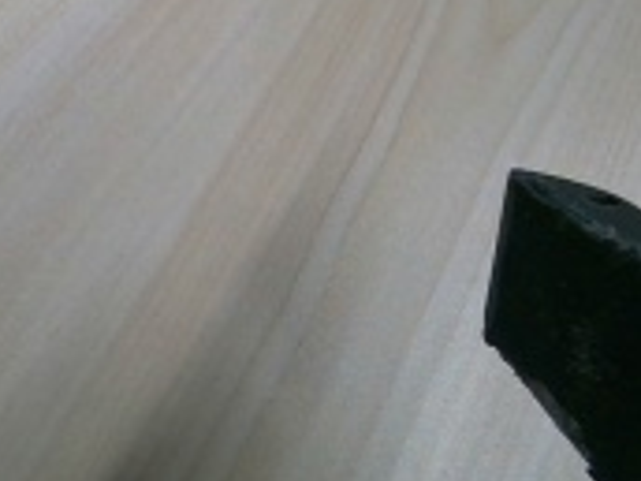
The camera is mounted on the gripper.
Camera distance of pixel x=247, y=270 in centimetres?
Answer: Approximately 15.1 cm.
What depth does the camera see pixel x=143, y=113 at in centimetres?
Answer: The depth is 15.5 cm.
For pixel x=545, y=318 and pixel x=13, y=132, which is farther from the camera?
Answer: It's pixel x=13, y=132.
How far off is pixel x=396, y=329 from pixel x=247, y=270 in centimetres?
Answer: Roughly 2.9 cm.
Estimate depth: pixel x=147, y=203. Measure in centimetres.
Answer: 14.9 cm, roughly.
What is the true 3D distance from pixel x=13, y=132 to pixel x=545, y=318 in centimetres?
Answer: ~10.2 cm
